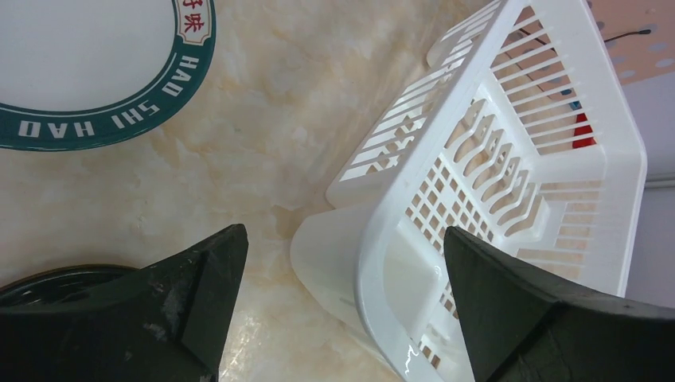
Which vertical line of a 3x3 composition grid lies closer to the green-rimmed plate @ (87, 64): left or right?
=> Left.
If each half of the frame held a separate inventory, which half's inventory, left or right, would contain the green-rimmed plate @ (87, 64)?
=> Left.
